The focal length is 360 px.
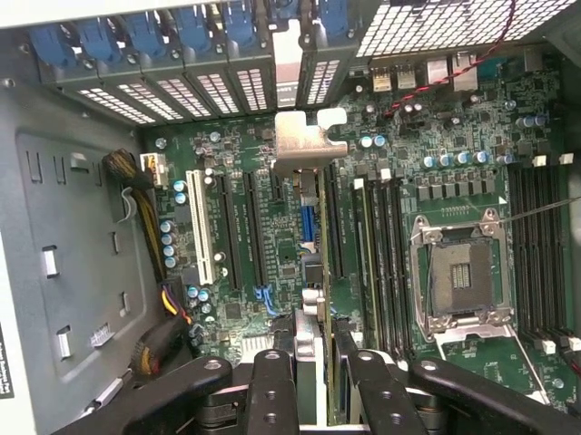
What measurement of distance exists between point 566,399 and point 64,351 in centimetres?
36.6

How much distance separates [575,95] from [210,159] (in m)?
0.279

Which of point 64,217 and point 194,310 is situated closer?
point 64,217

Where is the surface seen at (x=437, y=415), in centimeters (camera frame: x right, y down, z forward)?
(4.0, 5.3, 9.6)

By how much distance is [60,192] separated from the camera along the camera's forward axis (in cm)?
17.3

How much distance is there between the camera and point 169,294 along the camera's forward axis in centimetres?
25.2

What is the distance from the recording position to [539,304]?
28.3 centimetres

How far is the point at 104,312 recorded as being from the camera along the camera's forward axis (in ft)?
0.659

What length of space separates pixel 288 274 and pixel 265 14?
0.595 feet

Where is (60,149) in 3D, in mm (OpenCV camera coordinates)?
(-113, -36, 175)

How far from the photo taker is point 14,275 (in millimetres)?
138

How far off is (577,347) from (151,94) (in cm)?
34.8

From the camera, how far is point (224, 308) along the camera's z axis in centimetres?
28.2

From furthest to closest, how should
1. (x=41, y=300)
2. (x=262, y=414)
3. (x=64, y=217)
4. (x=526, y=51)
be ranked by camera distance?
(x=526, y=51) → (x=64, y=217) → (x=41, y=300) → (x=262, y=414)

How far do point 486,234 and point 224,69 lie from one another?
22.7 centimetres

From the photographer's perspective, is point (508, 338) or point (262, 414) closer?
point (262, 414)

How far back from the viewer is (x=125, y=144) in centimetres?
24.9

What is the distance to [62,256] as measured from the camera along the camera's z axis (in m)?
0.168

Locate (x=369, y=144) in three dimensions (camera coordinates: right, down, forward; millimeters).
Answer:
(59, -58, 267)

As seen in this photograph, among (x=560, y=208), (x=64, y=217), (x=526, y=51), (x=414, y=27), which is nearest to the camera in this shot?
(x=64, y=217)

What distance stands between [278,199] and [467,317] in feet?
0.577

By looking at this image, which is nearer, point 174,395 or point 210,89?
point 174,395

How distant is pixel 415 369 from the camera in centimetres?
10.1
